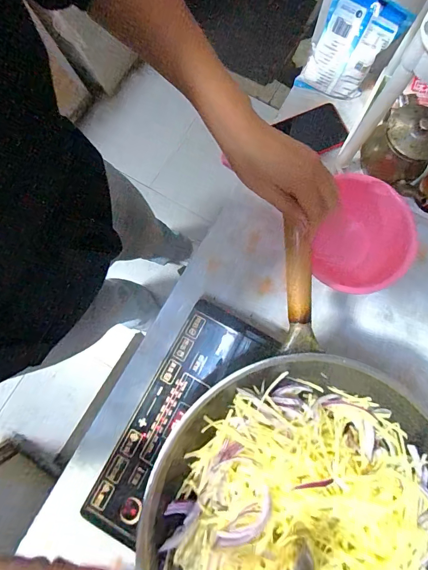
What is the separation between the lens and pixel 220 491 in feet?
1.387

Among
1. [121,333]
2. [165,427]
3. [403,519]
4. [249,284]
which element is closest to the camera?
[403,519]

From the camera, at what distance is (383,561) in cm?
42.0

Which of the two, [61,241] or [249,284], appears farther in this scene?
[249,284]

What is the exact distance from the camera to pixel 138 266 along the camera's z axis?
3.788 feet

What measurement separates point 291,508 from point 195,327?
219 mm

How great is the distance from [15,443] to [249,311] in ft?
3.563

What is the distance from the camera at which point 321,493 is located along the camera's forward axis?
407 mm

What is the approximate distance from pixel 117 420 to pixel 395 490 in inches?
14.24

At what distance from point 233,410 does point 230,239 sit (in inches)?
9.44

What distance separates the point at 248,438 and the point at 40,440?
3.559ft

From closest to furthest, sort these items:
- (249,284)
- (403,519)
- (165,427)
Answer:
1. (403,519)
2. (165,427)
3. (249,284)

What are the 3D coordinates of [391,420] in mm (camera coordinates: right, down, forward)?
(209, 148, 429)

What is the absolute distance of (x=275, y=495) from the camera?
1.328ft

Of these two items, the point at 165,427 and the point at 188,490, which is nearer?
the point at 188,490

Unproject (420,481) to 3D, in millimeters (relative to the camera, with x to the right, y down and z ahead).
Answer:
(229, 204, 411)

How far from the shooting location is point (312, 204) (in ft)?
0.953

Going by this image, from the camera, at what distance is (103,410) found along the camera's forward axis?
0.555 meters

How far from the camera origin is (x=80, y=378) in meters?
1.358

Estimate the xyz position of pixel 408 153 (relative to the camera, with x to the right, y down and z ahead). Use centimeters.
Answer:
(25.8, -17.7, 41.4)

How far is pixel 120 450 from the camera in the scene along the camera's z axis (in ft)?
1.614

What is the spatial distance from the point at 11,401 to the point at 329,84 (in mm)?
1358
